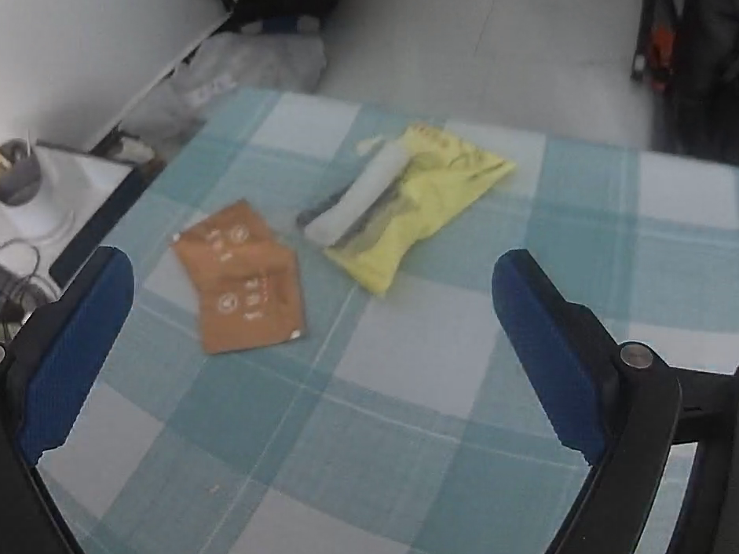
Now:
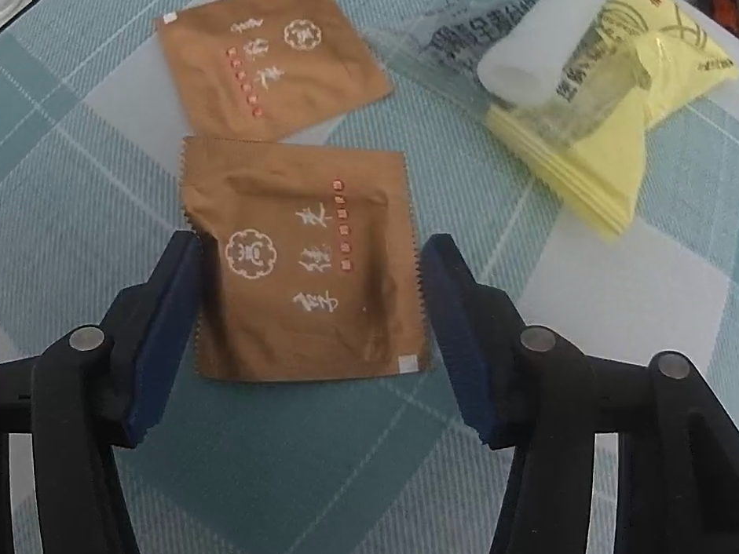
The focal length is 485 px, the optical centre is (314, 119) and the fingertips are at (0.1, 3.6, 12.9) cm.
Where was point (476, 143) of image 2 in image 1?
[327, 266]
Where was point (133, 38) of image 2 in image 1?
[159, 252]
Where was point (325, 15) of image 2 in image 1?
[249, 220]
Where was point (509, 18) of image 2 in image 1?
[340, 196]
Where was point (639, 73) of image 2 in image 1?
[409, 203]
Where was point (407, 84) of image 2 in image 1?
[292, 246]
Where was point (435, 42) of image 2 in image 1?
[297, 224]
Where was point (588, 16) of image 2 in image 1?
[390, 175]
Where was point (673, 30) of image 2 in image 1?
[458, 160]
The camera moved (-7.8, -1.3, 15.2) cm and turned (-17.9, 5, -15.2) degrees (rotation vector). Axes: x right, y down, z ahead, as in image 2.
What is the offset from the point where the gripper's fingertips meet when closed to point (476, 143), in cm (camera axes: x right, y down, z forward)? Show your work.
Same point in image 1: (327, 266)
Lens distortion: small
With the camera's turn undone = (327, 266) rotated by (17.9, -5, 15.2) degrees = (267, 105)
Parallax in x = 267 - 476 = -209 px
Pixels from centre = 267 - 314 = -47 px
Depth = (focal length * move right - pixels from centre * move ahead) / parallax = (485 * (-7.8) - (-47) * 15.2) / (-209) = (-3783 - (-714.4)) / (-209) = -3068.6 / (-209) = 14.7 cm
Right of the camera ≈ 5.1 cm
Down from the camera ≈ 0.8 cm
Offset = (right, down, depth) - fingertips = (5.1, 0.8, 14.7) - (0.1, 3.6, 12.9) = (5.0, -2.8, 1.8) cm
Between the fingers? no
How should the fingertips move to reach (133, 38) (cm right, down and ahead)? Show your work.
Same point in image 1: (159, 252)
Lens distortion: too large to triangulate
Estimated depth ≈ 16.4 cm
Right of the camera ≈ -6.5 cm
Down from the camera ≈ -2.9 cm
Offset = (right, down, depth) - fingertips = (-6.5, -2.9, 16.4) - (0.1, 3.6, 12.9) = (-6.6, -6.5, 3.5) cm
Between the fingers? no
